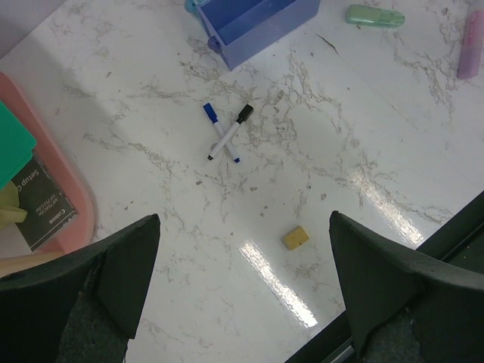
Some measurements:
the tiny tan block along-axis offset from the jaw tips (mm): 129
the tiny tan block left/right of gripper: right
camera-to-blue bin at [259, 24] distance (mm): 410
